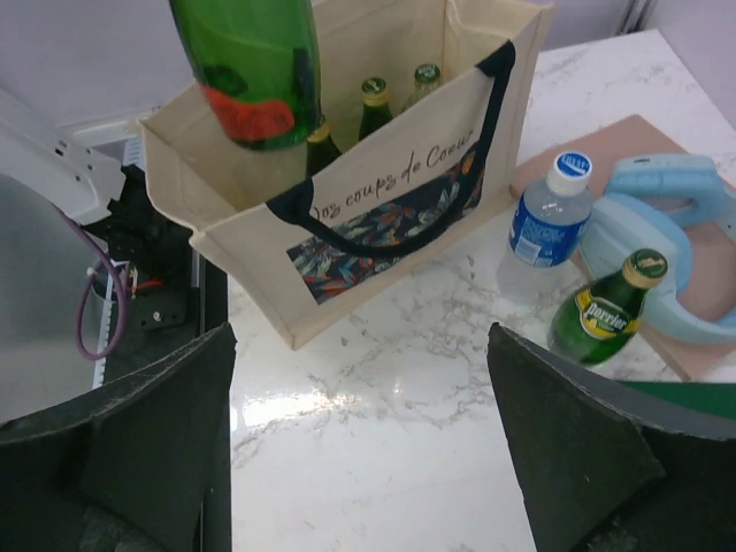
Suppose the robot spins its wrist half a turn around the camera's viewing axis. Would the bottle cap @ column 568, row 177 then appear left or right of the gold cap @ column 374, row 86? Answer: left
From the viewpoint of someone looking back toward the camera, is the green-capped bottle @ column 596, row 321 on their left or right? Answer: left
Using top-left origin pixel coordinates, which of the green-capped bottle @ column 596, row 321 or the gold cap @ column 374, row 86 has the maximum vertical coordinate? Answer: the green-capped bottle
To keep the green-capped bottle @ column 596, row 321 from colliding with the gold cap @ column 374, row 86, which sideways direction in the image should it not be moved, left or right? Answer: left
